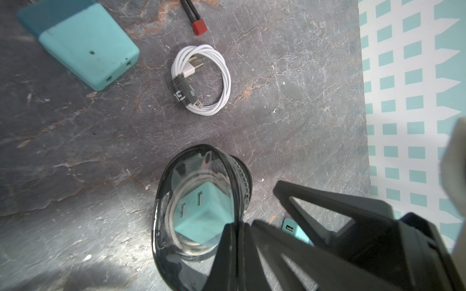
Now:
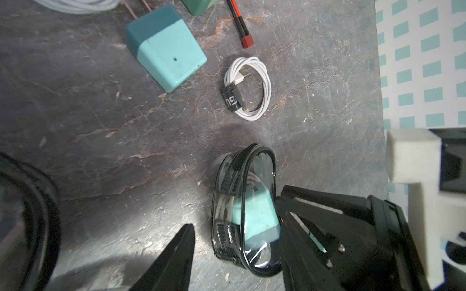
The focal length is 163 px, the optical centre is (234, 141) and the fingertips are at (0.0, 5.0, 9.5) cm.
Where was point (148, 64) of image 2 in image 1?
[60, 59]
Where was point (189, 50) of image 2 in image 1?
[112, 41]
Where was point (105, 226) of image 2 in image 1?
[28, 244]
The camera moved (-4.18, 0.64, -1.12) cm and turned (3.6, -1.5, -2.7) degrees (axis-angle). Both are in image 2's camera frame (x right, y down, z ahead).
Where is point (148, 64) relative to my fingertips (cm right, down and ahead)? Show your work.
Match in image 1: (60, 59)
Lens distortion: small
With the camera's turn undone = (60, 59) rotated by (-3.6, 1.5, 2.7) degrees = (77, 66)
Parallax in x = 77 - 148 = -71 px
Pixels from centre = 77 - 234 = -157 px
Depth = (focal length * move right - pixels from centre * move ahead) / parallax = (163 * (-4.18) - (-157) * (-1.12)) / (-71) = (-681.34 - 175.84) / (-71) = -857.18 / (-71) = 12.1 cm
Right of the camera: about -6.4 cm
Down from the camera: about -5.3 cm
From the fingertips = (right, down, depth) - fingertips = (-6.4, -5.3, 12.1) - (0.0, 5.0, 9.5) = (-6.4, -10.3, 2.6) cm
Would closing now pinch that exact spot? no
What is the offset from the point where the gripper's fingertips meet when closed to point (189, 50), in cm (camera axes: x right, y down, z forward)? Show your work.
Match in image 1: (112, 41)
Lens distortion: small
With the camera's turn undone = (112, 41) rotated by (-3.6, 1.5, 2.7) degrees = (127, 51)
Parallax in x = 127 - 189 = -62 px
Pixels from centre = 127 - 234 = -107 px
Depth = (focal length * move right - pixels from centre * move ahead) / parallax = (163 * (-4.18) - (-107) * (-1.12)) / (-62) = (-681.34 - 119.84) / (-62) = -801.18 / (-62) = 12.9 cm
Right of the camera: about -3.6 cm
Down from the camera: about -6.7 cm
From the fingertips = (right, down, depth) - fingertips = (-3.6, -6.7, 12.9) - (0.0, 5.0, 9.5) = (-3.6, -11.7, 3.4) cm
Would closing now pinch that exact spot? no
